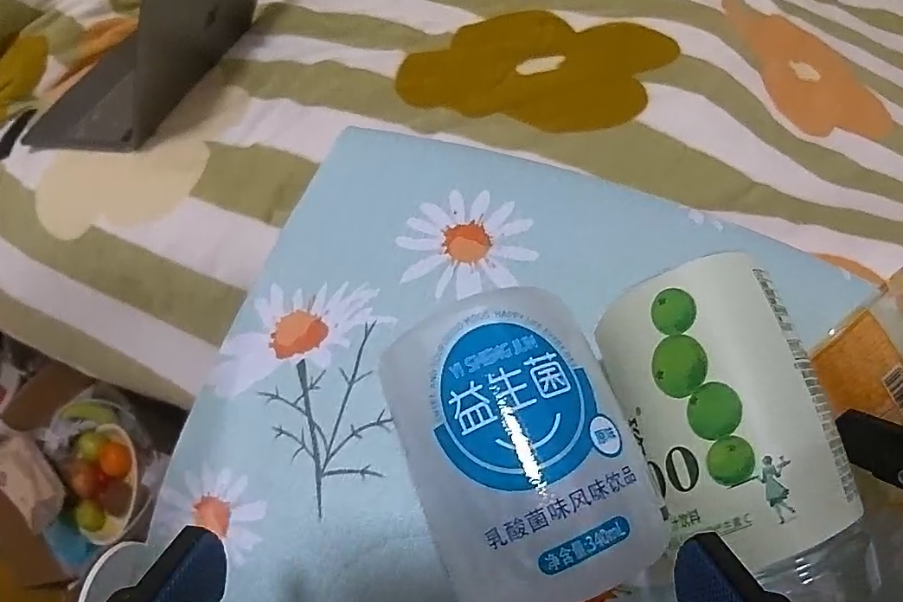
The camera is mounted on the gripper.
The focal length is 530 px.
Seen from the camera, of the blue label @ (516, 407) and the laptop the further one is the laptop.
Between the laptop @ (199, 9) and the blue label @ (516, 407), the distance is 58 centimeters.
The width of the blue label @ (516, 407) is 4 centimeters.
